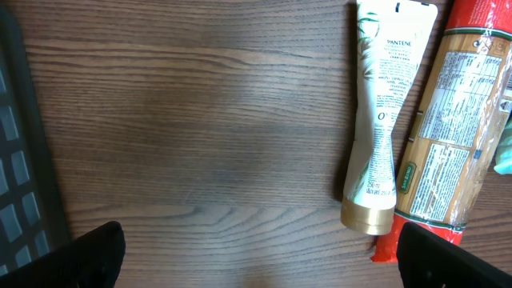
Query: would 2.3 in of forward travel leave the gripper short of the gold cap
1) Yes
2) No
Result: 1
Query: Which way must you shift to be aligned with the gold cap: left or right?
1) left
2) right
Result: 2
